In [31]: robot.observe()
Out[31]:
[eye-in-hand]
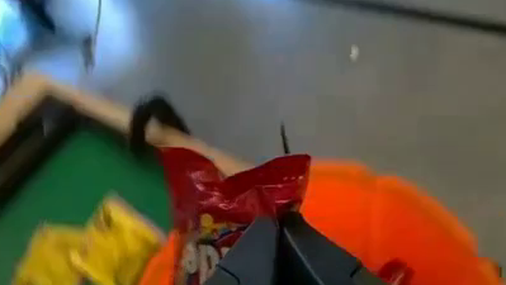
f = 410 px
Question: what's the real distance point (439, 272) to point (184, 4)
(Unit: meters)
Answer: 2.208

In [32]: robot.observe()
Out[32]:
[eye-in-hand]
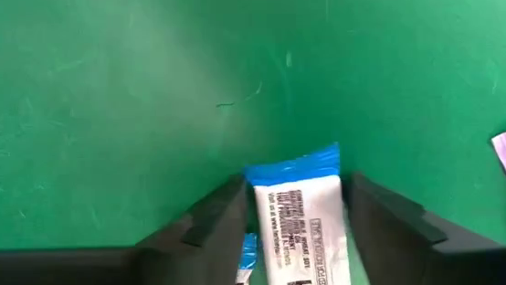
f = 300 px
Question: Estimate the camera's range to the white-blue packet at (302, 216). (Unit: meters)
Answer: 0.102

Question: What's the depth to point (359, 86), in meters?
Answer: 0.104

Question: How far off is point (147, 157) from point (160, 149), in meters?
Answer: 0.006

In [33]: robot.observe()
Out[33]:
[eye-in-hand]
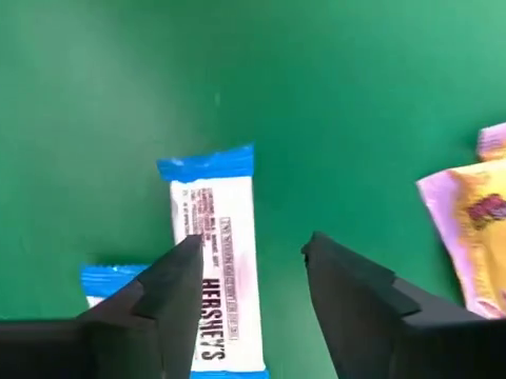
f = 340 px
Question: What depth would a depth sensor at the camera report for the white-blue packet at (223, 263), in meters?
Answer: 0.123

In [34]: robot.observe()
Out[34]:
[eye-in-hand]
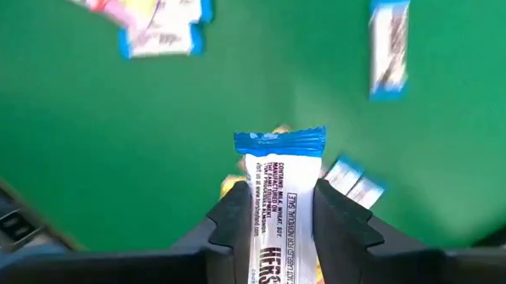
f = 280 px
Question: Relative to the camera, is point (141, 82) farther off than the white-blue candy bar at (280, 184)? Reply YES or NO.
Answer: YES

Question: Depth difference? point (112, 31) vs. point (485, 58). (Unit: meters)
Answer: 0.061

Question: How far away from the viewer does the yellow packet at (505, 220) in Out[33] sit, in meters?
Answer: 0.120

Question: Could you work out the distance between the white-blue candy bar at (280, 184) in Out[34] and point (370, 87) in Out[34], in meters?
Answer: 0.225

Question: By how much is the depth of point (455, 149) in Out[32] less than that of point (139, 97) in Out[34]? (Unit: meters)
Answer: 0.228

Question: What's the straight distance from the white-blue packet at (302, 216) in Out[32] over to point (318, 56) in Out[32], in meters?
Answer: 0.057

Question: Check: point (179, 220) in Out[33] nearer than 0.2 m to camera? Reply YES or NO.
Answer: YES

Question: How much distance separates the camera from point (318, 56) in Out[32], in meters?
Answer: 0.105

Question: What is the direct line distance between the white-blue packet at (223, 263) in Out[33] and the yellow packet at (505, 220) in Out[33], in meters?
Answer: 0.096

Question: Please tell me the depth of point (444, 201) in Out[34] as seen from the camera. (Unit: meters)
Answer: 0.298

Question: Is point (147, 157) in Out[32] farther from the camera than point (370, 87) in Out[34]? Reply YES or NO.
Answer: NO

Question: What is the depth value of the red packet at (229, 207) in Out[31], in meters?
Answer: 0.122

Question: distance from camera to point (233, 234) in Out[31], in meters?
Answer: 0.119

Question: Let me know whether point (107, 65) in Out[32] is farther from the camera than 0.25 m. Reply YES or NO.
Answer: NO

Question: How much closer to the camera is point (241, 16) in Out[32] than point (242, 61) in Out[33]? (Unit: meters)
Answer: 0.022

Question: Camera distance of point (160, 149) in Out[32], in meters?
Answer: 0.112

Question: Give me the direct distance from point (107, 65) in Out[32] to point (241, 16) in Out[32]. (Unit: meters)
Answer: 0.052

